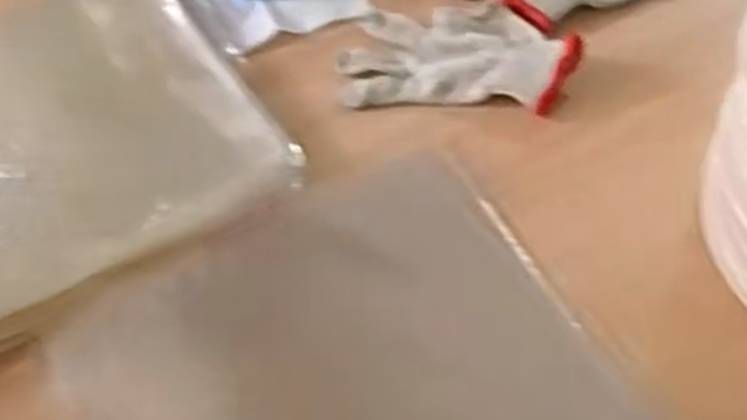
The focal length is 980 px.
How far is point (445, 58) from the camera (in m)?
0.747
